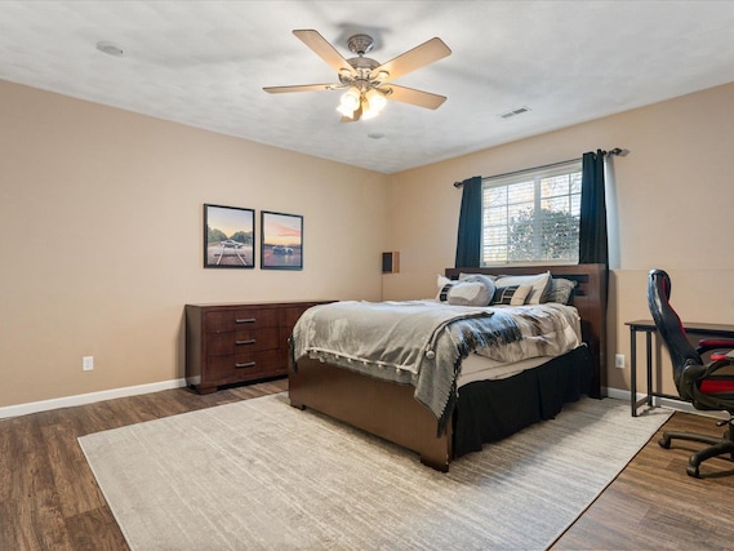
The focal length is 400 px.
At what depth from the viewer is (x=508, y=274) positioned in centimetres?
449

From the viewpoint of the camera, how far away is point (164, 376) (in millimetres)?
4079

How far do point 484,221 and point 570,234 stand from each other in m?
1.06

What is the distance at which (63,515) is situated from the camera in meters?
1.89

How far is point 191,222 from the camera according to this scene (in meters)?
4.27

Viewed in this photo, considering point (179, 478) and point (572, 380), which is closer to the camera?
point (179, 478)

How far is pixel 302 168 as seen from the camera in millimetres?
5208

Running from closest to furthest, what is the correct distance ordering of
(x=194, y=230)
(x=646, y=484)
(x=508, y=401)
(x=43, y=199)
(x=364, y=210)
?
(x=646, y=484), (x=508, y=401), (x=43, y=199), (x=194, y=230), (x=364, y=210)

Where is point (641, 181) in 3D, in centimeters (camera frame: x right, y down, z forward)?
(253, -87, 371)

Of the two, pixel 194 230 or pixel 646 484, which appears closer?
pixel 646 484

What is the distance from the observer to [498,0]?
7.55 ft

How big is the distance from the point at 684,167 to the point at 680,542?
10.0 ft

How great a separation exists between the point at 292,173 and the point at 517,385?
367cm

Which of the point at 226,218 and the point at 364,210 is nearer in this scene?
the point at 226,218

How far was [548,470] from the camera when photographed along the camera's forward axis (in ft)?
7.54

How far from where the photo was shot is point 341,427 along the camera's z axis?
9.75 feet

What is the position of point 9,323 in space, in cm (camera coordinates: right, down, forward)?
(-289, 38, 327)

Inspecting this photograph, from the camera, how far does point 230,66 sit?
3.06 metres

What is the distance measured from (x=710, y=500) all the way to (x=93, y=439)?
12.0 ft

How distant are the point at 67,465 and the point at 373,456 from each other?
1821 millimetres

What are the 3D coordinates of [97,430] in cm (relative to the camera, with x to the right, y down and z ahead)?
(-197, 113, 295)

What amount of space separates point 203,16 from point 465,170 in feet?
11.6

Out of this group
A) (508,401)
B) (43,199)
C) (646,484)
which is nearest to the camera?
(646,484)
